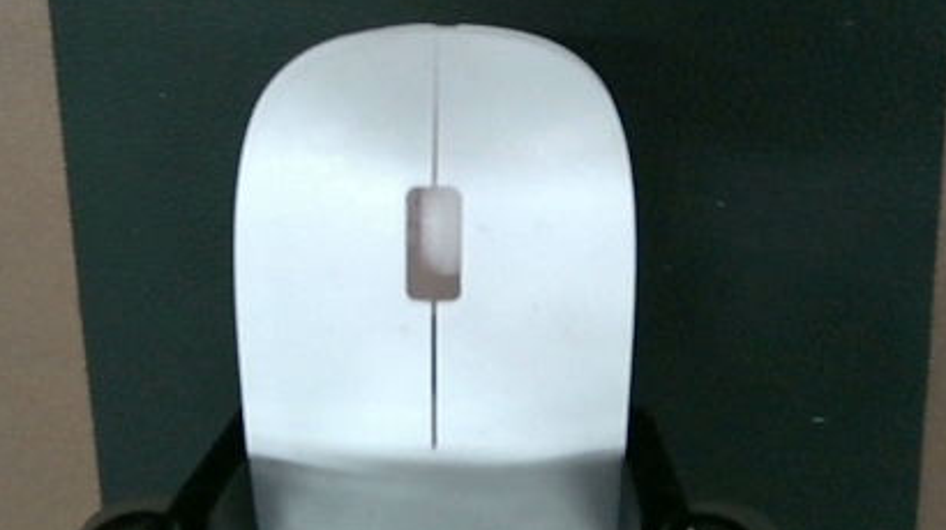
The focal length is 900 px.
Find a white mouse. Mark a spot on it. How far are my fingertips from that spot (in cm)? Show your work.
Where the fingertips would meet: at (442, 483), depth ≈ 16.4 cm
White mouse: at (437, 194), depth ≈ 12.0 cm
Forward = object depth - fingertip depth = 12.0 - 16.4 = -4.4 cm
Right of the fingertips ≈ 0.2 cm
Down from the fingertips ≈ -5.6 cm
Straight-line distance = √(forward² + right² + down²) = √((-4.4)² + 0.2² + (-5.6)²) = 7.1 cm
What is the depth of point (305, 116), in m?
0.121
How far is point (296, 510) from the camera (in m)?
0.132
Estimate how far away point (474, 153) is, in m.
0.120
